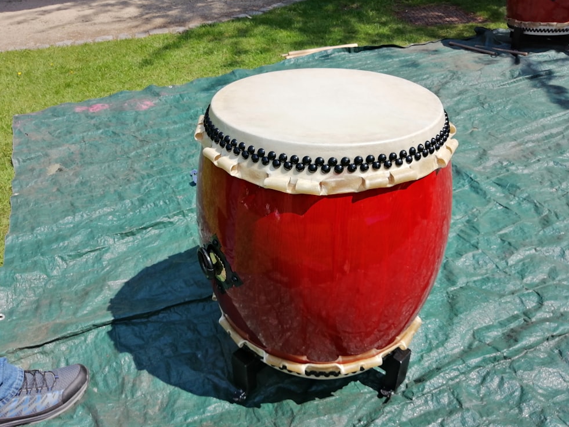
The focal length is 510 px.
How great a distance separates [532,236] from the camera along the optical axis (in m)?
2.47

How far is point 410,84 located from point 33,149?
2.52 meters

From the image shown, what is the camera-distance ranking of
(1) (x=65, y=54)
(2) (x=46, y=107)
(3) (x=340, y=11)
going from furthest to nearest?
(3) (x=340, y=11), (1) (x=65, y=54), (2) (x=46, y=107)

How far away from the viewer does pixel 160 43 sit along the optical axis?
18.3ft

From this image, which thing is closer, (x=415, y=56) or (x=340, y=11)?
(x=415, y=56)

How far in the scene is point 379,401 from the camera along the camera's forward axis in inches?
70.2

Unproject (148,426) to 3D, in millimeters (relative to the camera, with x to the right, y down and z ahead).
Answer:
(-460, 719, 1738)

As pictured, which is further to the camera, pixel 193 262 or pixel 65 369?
pixel 193 262

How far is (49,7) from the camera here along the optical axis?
286 inches

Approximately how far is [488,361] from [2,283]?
6.62ft

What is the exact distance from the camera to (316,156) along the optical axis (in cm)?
123

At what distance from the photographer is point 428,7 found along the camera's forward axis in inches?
262

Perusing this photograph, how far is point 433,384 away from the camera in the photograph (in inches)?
72.1

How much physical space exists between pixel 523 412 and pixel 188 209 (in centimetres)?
176

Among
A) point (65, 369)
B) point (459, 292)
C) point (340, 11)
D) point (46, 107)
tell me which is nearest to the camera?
point (65, 369)

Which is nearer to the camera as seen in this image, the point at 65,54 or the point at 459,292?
the point at 459,292

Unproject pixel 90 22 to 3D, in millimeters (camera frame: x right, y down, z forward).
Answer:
(-2441, -2401, 6483)

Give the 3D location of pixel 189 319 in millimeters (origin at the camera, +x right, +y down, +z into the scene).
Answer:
(-389, 437, 2117)

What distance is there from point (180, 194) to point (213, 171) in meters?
1.41

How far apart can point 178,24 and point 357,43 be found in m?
2.31

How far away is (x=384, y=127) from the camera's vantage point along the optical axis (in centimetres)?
130

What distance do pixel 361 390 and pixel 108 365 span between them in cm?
94

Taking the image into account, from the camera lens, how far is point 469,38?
4935mm
